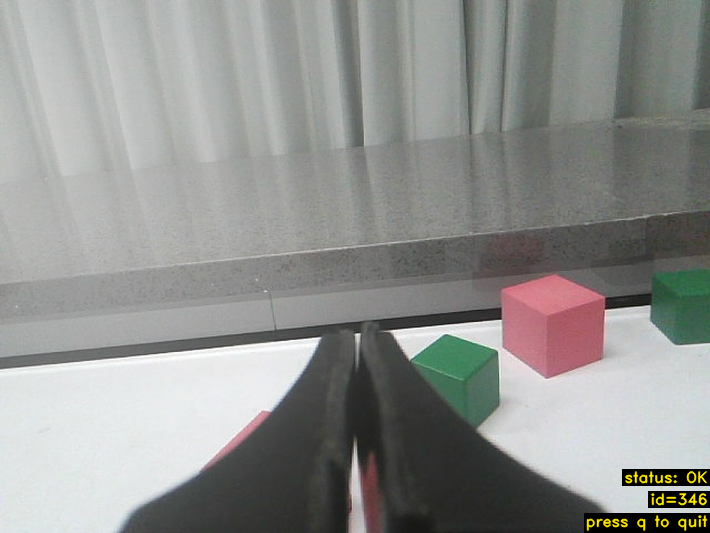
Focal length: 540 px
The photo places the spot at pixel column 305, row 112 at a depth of 46 inches.
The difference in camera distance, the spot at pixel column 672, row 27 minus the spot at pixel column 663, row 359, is 25 inches.
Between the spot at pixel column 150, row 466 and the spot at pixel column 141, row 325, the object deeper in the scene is the spot at pixel column 141, row 325.
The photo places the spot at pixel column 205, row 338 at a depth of 23 inches.
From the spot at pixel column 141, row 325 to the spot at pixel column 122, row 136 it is 28 inches.
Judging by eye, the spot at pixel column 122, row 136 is 46 inches from the camera.
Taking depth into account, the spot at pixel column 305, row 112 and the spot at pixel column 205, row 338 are 28 inches apart.
